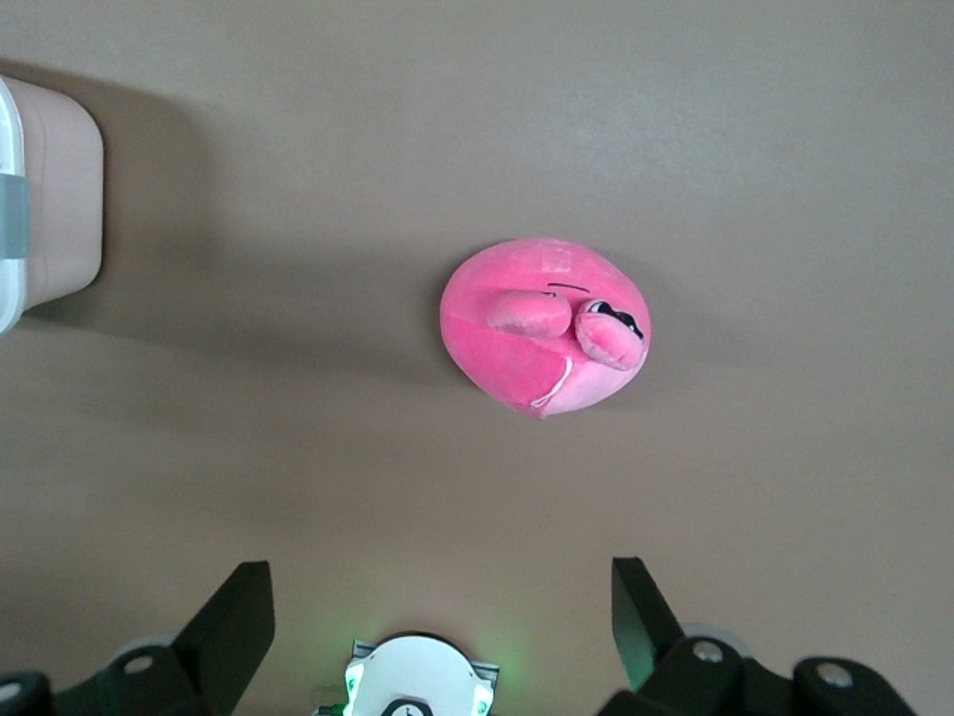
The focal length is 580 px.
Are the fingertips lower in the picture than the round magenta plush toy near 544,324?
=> Yes.
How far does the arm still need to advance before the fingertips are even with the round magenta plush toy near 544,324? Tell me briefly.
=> 242 millimeters more.
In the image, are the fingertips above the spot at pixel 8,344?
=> No.
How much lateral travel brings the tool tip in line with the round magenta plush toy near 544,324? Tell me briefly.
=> For the round magenta plush toy near 544,324: 57 millimeters right.
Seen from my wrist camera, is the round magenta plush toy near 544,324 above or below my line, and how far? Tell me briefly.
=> About 57 millimeters up.
